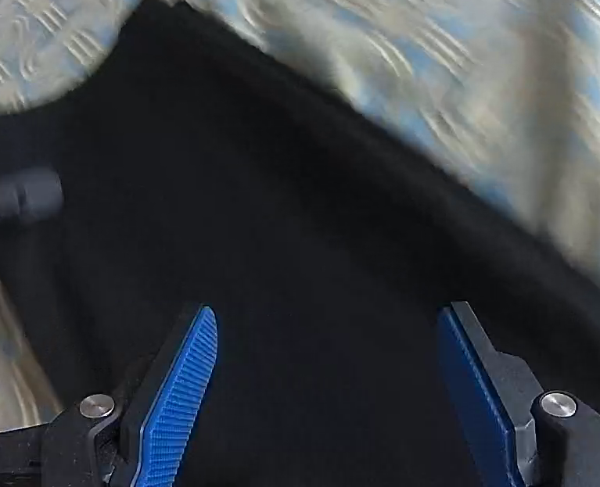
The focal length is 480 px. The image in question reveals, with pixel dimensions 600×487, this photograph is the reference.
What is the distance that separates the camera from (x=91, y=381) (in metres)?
0.16

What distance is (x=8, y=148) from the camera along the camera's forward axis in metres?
0.21

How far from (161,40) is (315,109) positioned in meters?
0.09

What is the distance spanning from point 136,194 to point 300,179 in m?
0.07

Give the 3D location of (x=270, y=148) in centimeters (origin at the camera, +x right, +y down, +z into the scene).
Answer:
(-1.1, -3.5, 17.5)

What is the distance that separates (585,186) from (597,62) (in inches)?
2.34

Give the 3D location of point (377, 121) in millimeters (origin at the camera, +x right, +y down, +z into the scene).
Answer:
(29, -46, 178)

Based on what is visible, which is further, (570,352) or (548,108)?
(548,108)

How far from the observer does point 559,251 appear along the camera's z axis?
14.3 cm

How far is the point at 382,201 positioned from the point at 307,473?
9.1 centimetres

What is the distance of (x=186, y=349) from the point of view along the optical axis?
9.8 centimetres

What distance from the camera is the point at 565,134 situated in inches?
6.12

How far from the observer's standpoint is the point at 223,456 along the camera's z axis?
0.14 meters

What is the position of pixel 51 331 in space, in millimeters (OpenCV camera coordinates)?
(-100, 37, 174)

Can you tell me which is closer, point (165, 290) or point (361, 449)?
point (361, 449)

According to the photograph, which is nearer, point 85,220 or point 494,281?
point 494,281

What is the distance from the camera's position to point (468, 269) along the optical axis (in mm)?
145

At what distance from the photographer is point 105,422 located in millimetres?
75

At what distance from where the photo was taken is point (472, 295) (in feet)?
0.47

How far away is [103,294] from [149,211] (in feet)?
0.12

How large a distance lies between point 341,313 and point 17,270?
142 mm
